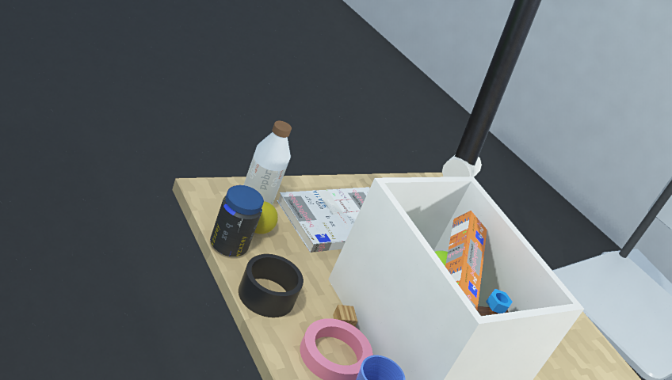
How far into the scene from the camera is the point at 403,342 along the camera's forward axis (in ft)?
3.887

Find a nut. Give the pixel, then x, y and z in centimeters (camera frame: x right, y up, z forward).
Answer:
(499,302), at (24.3, -16.7, 120.0)

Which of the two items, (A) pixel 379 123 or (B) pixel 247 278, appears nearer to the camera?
(B) pixel 247 278

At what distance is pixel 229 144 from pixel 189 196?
1877 millimetres

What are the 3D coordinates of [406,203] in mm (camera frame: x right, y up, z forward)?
(114, -22, 1298)

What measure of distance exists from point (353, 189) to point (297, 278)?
0.340 meters

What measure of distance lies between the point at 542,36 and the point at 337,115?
1056 mm

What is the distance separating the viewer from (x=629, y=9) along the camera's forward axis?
3495 millimetres

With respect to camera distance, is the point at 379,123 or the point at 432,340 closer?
the point at 432,340

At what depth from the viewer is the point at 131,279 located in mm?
2501

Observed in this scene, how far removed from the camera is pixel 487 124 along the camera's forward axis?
1.453 metres

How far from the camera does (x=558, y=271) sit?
2.488 metres

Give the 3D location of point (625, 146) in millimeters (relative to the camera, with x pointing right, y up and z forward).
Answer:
(1288, 192, 3592)

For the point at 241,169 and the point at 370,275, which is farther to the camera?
the point at 241,169

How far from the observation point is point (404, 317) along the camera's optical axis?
1.182 metres

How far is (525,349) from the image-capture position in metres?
1.157

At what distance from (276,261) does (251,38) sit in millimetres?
2953

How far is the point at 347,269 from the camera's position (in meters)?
1.310
